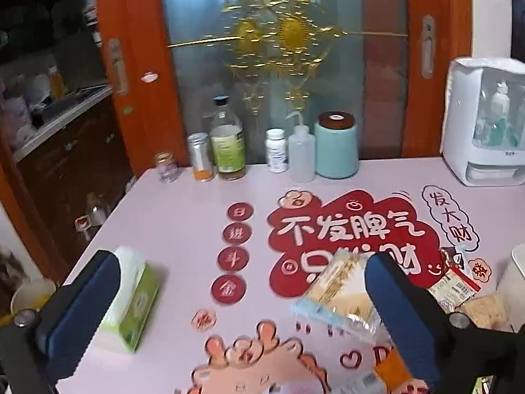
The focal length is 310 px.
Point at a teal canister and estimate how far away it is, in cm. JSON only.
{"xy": [336, 129], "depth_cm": 65.0}
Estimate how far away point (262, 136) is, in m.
0.81
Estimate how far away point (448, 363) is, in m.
0.05
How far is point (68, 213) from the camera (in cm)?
142.3
